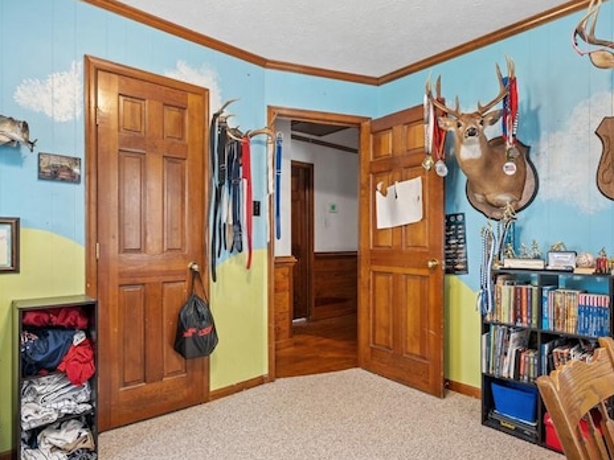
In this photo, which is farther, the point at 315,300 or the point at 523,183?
the point at 315,300

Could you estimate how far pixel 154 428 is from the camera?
8.59 feet

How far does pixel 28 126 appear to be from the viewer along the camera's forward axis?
233 centimetres

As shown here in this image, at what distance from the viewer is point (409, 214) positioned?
3360 millimetres

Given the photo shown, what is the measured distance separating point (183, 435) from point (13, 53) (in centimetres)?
232

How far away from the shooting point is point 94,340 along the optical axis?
222cm

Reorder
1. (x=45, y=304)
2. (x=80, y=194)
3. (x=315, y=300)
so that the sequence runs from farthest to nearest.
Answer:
1. (x=315, y=300)
2. (x=80, y=194)
3. (x=45, y=304)

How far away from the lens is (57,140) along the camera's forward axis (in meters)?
2.45

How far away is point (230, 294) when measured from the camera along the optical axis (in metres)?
3.21

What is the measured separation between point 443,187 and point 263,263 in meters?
1.50

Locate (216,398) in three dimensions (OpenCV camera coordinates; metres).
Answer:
(-0.66, 1.23, 3.09)

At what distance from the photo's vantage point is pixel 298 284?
19.4 feet

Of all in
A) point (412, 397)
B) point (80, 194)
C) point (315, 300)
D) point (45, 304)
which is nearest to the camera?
point (45, 304)

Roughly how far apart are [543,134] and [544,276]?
0.93 metres

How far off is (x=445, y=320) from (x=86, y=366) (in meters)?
2.46

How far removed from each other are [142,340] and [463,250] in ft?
7.74

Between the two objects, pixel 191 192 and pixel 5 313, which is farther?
pixel 191 192

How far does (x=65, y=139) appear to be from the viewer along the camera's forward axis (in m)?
2.48

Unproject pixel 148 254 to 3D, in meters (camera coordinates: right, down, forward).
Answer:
(-1.02, 0.16, 2.77)

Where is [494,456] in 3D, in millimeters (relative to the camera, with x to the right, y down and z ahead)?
(1011, 1225, 2264)

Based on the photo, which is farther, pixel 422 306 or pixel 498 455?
pixel 422 306

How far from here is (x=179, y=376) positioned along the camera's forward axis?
9.52 feet

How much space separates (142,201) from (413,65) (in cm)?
241
